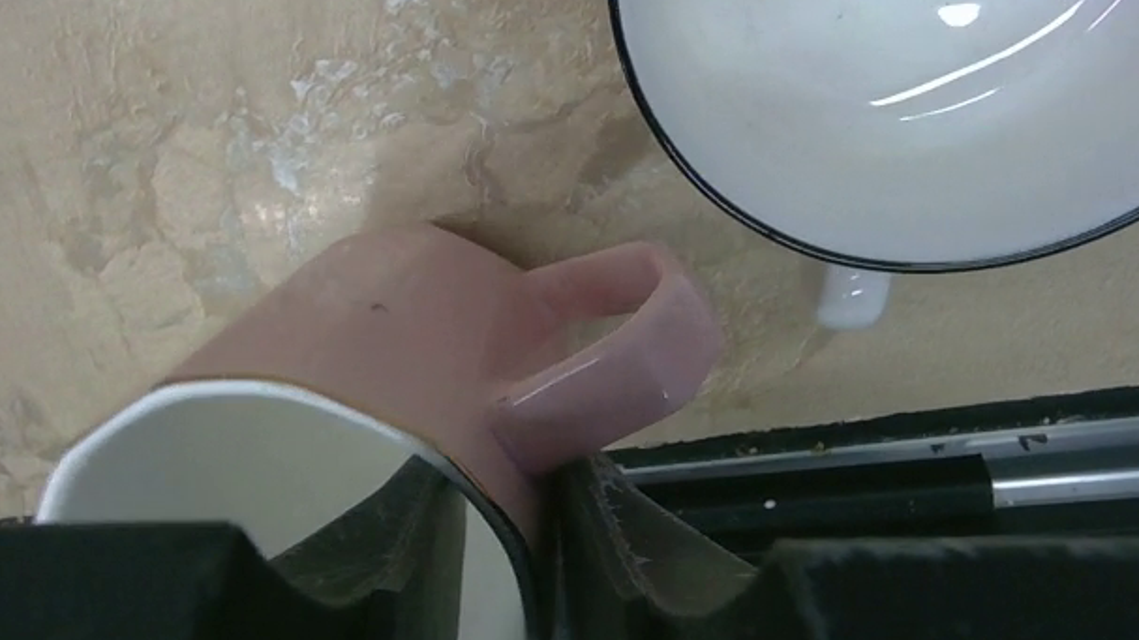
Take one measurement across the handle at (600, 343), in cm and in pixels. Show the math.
Actual size ~ 3.5 cm
Edge pixels: (513, 387), (701, 293)
Size in the image = sqrt((701 - 513)**2 + (387 - 293)**2) = 210 px
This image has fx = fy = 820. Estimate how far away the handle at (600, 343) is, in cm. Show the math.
Distance from the camera = focal length * actual size / size in the image = 820 * 3.5 / 210 = 13.7 cm
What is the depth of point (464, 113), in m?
0.202
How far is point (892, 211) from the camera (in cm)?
14.2
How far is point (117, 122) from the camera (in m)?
0.223
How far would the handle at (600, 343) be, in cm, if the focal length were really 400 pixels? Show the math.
Distance from the camera = focal length * actual size / size in the image = 400 * 3.5 / 210 = 6.7 cm
